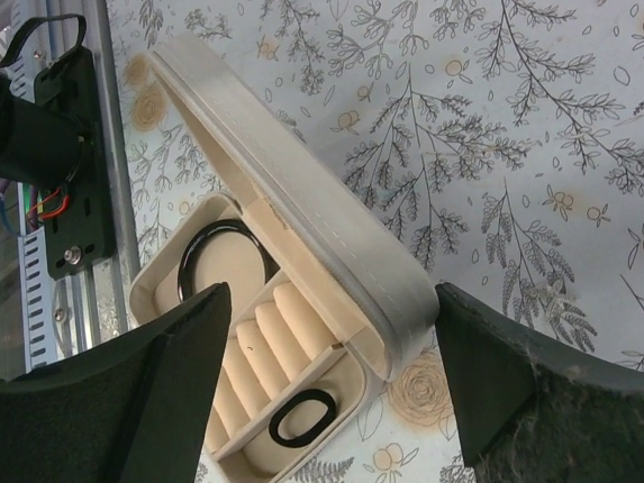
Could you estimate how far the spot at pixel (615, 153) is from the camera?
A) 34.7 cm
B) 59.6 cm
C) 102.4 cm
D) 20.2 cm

D

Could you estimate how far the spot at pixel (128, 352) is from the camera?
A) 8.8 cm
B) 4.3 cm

A

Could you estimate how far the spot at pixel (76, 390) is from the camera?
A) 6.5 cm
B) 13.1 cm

A

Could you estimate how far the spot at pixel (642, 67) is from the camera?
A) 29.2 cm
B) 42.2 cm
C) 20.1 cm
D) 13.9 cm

C

